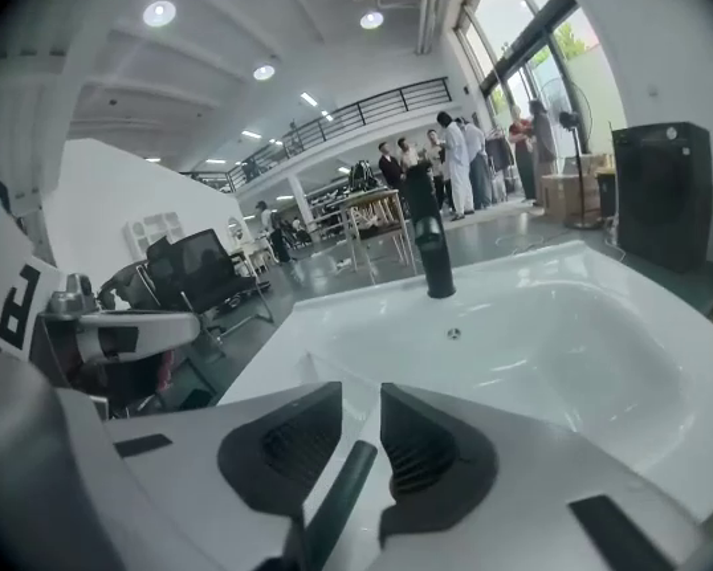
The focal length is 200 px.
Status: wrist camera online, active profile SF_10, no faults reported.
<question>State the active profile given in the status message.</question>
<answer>The active profile is SF_10.</answer>
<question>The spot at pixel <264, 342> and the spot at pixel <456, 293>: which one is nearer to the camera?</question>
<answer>the spot at pixel <456, 293></answer>
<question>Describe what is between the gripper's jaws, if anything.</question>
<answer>A dark, rod-like object is between or just below the gripper's jaws.</answer>
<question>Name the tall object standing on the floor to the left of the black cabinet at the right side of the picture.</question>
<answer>It is a standing fan.</answer>
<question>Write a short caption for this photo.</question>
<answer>A robot gripper reaches over a white sink in a bright, high-ceilinged workspace with people gathered in the background.</answer>
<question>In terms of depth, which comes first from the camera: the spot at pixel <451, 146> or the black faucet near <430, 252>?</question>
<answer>the black faucet near <430, 252></answer>
